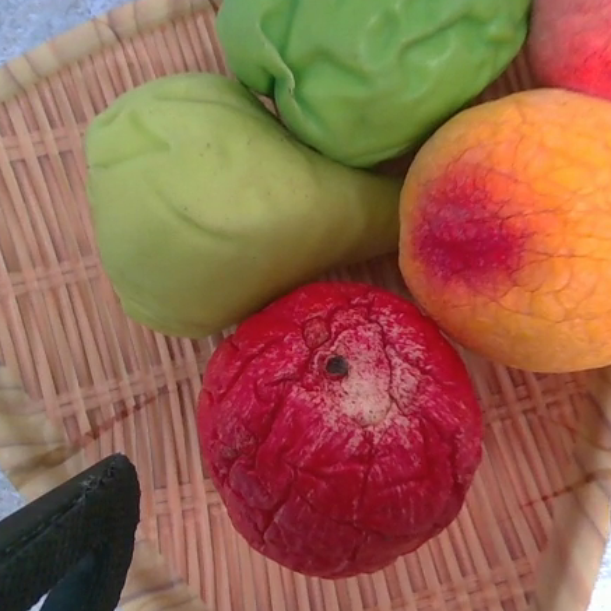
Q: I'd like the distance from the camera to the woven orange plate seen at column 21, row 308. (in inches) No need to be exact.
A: ~6 inches
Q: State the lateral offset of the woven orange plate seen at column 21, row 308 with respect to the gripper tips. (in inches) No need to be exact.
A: 4 inches left
